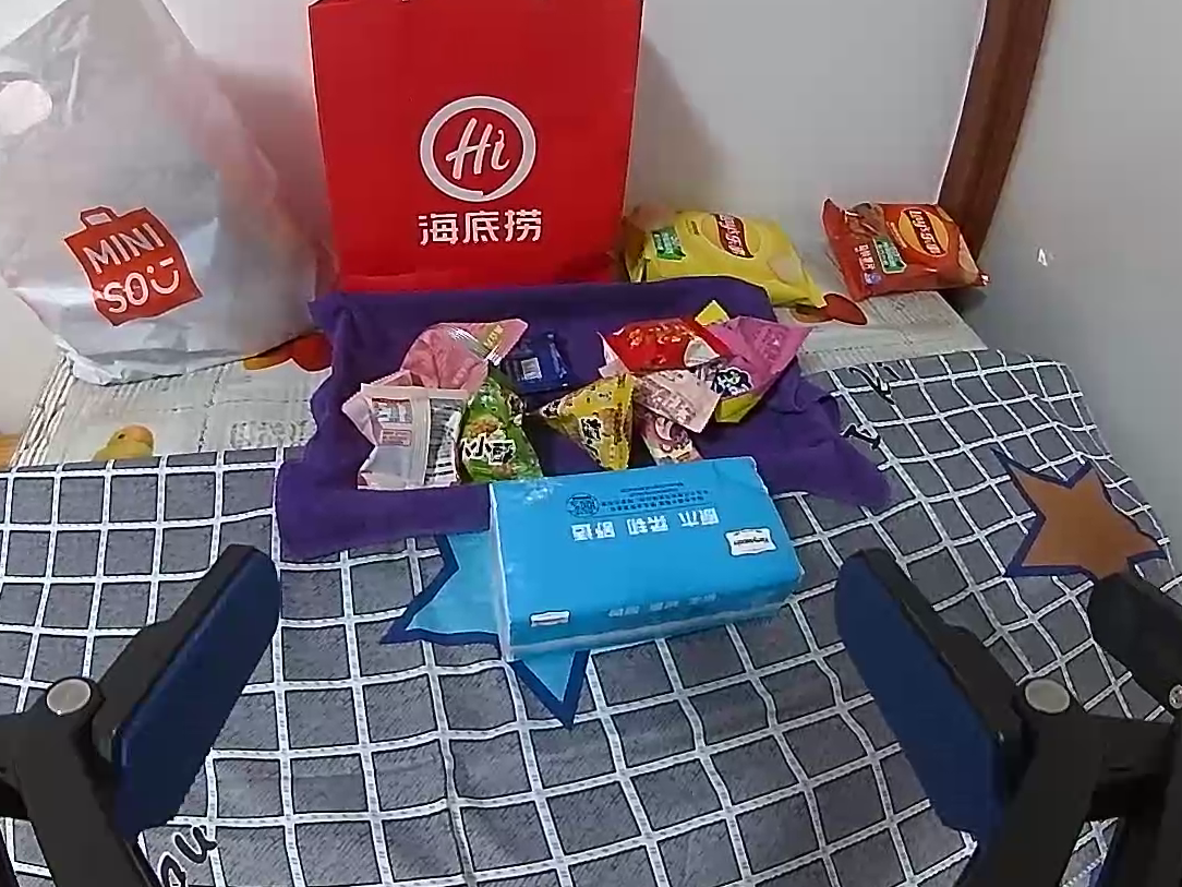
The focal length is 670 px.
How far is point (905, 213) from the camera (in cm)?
67.1
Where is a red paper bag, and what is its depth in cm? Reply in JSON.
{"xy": [473, 104], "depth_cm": 44.8}
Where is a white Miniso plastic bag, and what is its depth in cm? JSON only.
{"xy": [117, 187], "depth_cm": 37.1}
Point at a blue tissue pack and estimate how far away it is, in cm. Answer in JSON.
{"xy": [655, 551], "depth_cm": 32.9}
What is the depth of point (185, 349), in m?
0.483
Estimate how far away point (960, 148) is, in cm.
67.2
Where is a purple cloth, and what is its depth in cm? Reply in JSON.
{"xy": [795, 439], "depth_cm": 44.6}
